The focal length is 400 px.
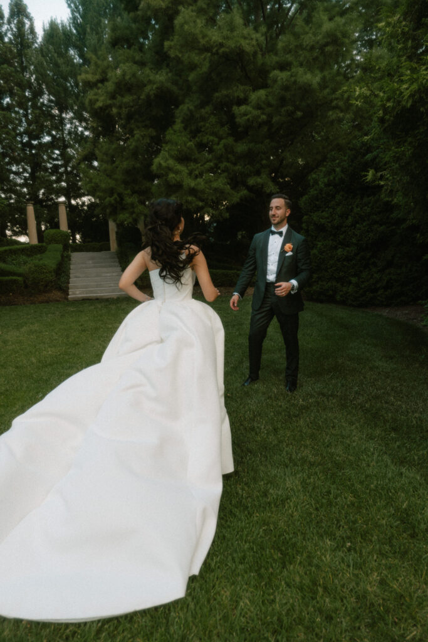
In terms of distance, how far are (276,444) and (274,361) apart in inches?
116

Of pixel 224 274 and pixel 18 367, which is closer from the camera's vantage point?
pixel 18 367

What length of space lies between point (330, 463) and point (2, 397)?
13.5ft

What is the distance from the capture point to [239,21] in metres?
12.6

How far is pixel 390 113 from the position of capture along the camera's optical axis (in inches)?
226

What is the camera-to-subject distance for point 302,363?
21.5 ft

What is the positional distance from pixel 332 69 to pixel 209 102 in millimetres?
4368

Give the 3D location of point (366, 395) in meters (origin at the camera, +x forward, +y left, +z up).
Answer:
(5.10, -1.95, -0.95)

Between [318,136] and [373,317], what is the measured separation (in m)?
7.48

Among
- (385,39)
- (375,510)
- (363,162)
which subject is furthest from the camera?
(363,162)

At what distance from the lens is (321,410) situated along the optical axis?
461 cm

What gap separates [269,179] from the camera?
14078 mm

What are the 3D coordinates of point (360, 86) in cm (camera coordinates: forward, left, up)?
(633, -232, 370)

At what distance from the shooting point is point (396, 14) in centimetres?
585

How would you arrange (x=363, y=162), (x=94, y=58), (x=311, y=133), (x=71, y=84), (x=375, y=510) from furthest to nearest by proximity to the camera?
(x=71, y=84) → (x=94, y=58) → (x=311, y=133) → (x=363, y=162) → (x=375, y=510)

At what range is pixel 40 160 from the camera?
33219 millimetres

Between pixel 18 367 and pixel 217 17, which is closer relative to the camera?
pixel 18 367

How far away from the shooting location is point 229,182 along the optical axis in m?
14.7

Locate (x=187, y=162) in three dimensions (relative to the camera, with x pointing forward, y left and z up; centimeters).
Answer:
(1414, 93, 560)

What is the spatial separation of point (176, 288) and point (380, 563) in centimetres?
231

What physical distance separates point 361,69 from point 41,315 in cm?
1350

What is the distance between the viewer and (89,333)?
8.95m
